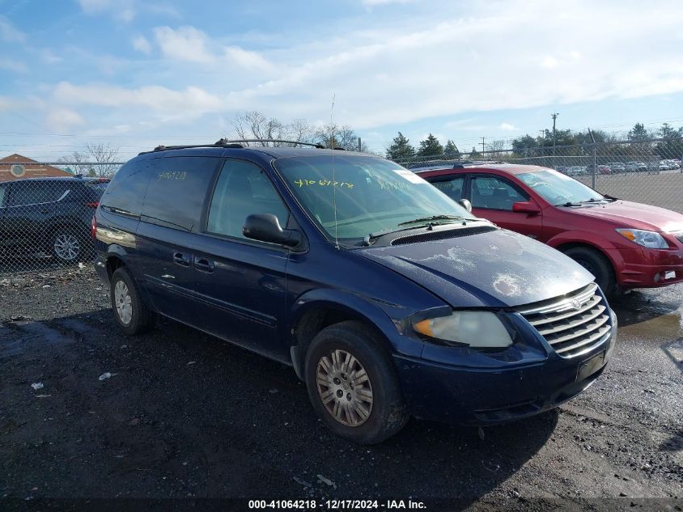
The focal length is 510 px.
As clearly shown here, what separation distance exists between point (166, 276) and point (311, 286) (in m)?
1.87

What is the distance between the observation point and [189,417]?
362 cm

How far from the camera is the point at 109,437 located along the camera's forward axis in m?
3.37

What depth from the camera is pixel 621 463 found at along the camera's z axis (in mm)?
2960

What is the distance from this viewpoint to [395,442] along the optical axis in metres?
3.20

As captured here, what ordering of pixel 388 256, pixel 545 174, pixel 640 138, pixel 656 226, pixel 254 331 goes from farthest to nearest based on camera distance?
1. pixel 640 138
2. pixel 545 174
3. pixel 656 226
4. pixel 254 331
5. pixel 388 256

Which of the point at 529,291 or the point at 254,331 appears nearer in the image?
the point at 529,291

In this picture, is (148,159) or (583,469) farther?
(148,159)

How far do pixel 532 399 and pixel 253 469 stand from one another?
1.61 m

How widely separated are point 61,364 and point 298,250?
2.82 m

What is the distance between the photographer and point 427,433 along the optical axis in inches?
131

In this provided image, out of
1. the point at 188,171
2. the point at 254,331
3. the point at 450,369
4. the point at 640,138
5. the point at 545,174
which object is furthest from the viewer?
the point at 640,138

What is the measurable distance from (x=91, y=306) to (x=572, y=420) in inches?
233

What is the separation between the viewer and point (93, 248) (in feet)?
32.2

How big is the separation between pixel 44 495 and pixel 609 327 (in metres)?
3.47

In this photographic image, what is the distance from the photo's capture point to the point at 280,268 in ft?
11.5

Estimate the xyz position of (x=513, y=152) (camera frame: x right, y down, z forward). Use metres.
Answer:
(4.80, -2.89, 14.34)

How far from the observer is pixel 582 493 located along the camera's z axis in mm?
2692

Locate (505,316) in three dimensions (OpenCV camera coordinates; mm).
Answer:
(899, 333, 2817)

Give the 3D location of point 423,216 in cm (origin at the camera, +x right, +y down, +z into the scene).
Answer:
(63, -31, 396)

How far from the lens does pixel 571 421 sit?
11.3 ft

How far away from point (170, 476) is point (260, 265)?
1438mm
